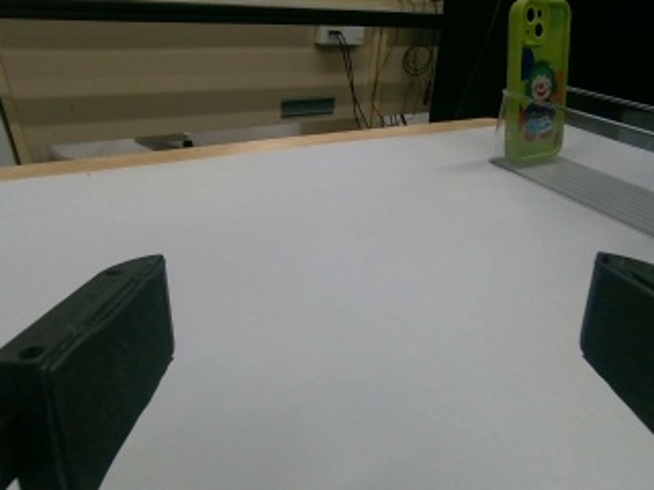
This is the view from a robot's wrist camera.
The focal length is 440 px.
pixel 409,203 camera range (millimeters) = 363
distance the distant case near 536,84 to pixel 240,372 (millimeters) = 401
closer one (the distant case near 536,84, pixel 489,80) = distant case near 536,84
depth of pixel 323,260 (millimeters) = 278
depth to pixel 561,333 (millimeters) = 231
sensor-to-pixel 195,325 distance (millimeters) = 218
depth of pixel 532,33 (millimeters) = 409
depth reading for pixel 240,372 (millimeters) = 194
